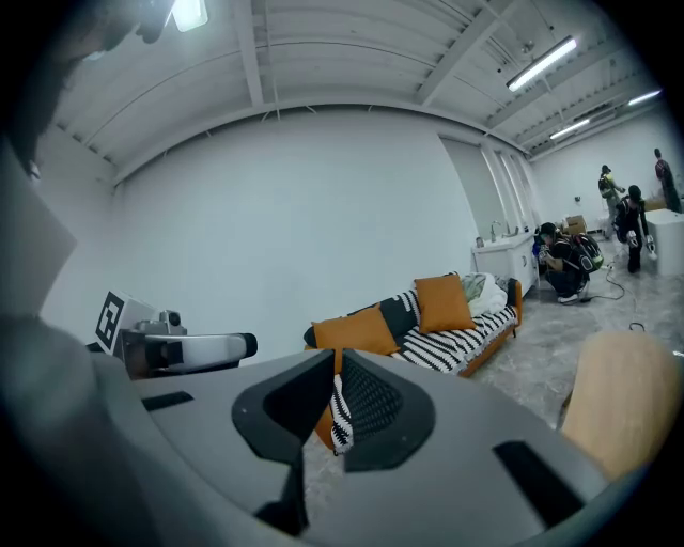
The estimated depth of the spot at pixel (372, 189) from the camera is one hundred thirty-eight centimetres.
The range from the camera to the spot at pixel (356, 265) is one hundred thirty-two centimetres.
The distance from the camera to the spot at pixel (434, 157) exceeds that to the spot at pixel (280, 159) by thirty-six centimetres.
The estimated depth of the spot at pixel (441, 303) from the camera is one hundred ten centimetres.
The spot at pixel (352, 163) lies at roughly one hundred thirty-five centimetres from the camera.
